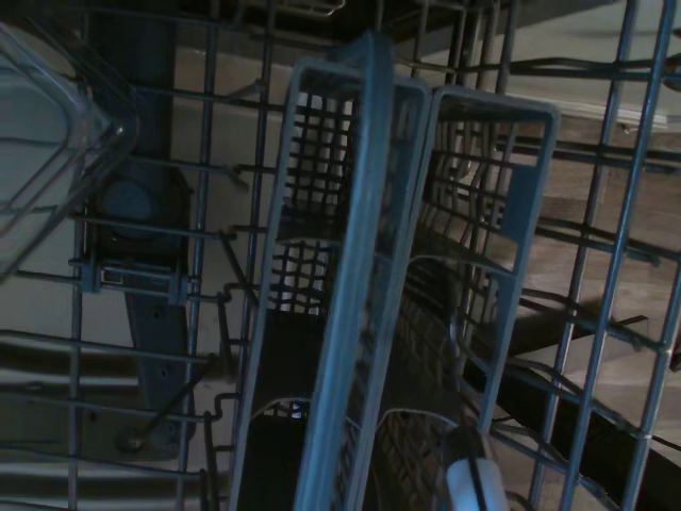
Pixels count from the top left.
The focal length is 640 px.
**Question:** Point to the cutlery basket.
**Answer:** (366, 267)

**Question:** From where this photo was taken, how far away is the surface at (298, 317)? Use millimeters. Just the number.
**Answer:** 348

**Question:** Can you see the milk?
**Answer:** no

